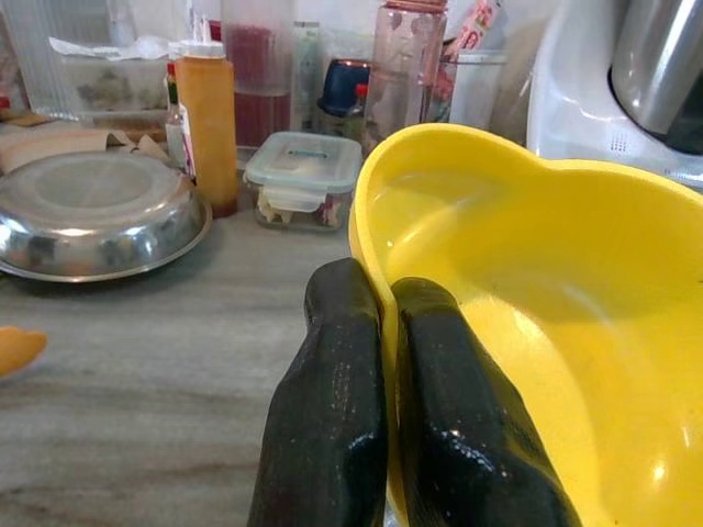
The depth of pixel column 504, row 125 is 61.6 centimeters.
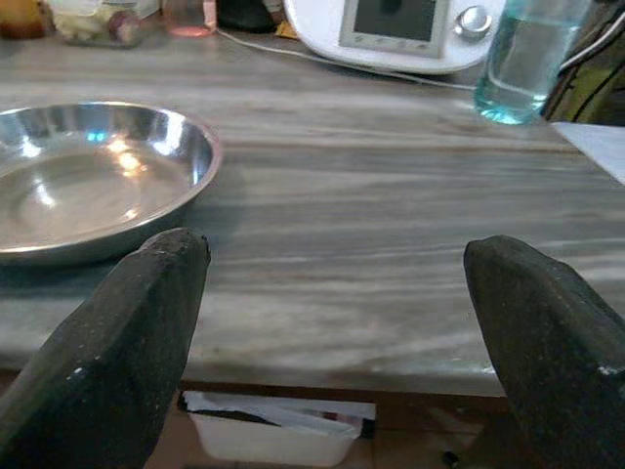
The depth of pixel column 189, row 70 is 44.9 centimeters.
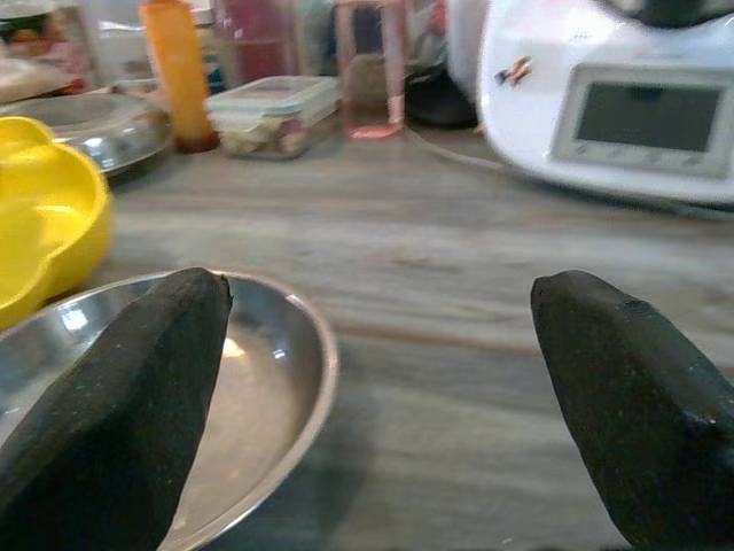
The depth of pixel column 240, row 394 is 20.8 centimeters.
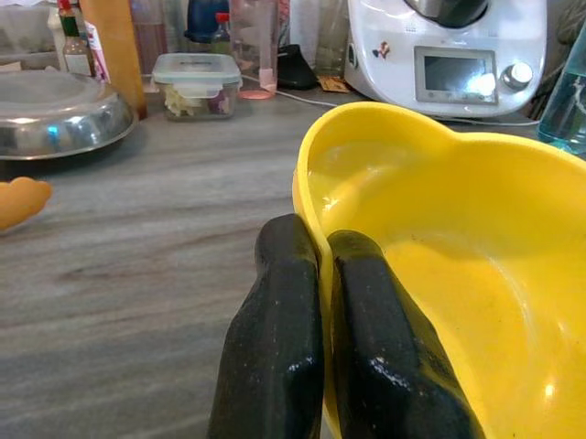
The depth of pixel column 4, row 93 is 35.9 centimeters.
